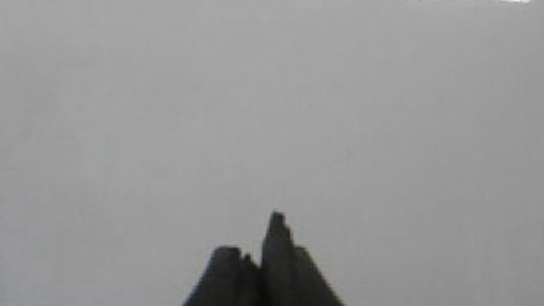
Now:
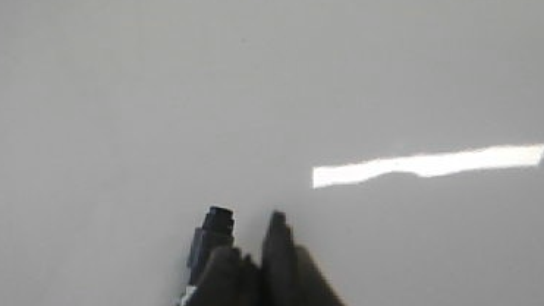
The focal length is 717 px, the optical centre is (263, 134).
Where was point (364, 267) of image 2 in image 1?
[358, 196]
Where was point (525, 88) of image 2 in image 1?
out of view
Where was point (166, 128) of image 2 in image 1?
[155, 5]
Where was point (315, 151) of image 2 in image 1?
[327, 60]
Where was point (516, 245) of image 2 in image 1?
[529, 196]
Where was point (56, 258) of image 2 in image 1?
[12, 139]
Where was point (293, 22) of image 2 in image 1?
out of view
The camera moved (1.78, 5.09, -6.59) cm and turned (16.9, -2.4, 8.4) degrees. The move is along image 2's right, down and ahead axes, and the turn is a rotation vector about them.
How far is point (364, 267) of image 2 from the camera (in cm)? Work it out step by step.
Same point in image 1: (358, 196)
Lens distortion: small
Without the rotation = (358, 196) rotated by (-16.9, 2.4, -8.4) degrees = (422, 403)
Parallax in y = 403 - 267 = 136 px
Pixels from centre = 403 - 134 = 269 px
Depth = (focal length * move down - pixels from centre * move ahead) / parallax = (717 * 5.09 - 269 * (-6.59)) / 136 = (3649.53 - (-1772.71)) / 136 = 5422.24 / 136 = 39.9 cm
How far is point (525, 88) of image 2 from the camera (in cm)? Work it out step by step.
Same point in image 1: out of view, so can't triangulate
Depth by eye ≈ 40.9 cm
